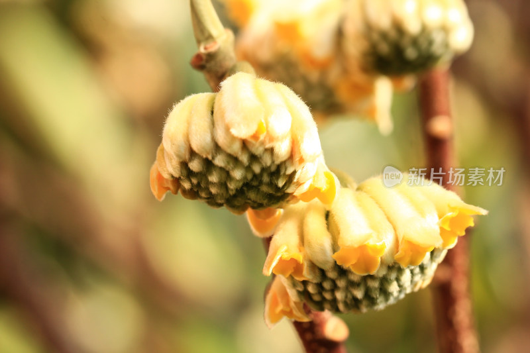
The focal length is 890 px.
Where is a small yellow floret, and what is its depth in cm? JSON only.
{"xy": [282, 304], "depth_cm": 16.5}
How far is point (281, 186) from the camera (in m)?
0.149
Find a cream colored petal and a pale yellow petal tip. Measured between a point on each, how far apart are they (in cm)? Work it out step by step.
Cream colored petal: at (407, 219), depth ≈ 15.6 cm
Pale yellow petal tip: at (361, 257), depth ≈ 15.2 cm
Gap across the image ≈ 1.1 cm
Depth gap = 15.6 − 15.2 = 0.4 cm
Straight-line distance = √(gap across the image² + depth gap²) = √(1.1² + 0.4²) = 1.2 cm
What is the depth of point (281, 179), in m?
0.148
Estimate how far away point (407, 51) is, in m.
0.214
